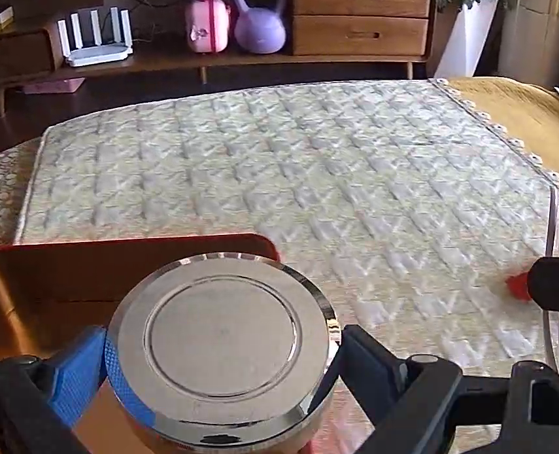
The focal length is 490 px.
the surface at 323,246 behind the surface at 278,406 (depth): 25 centimeters
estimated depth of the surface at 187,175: 45 centimeters
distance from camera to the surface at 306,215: 41 centimeters
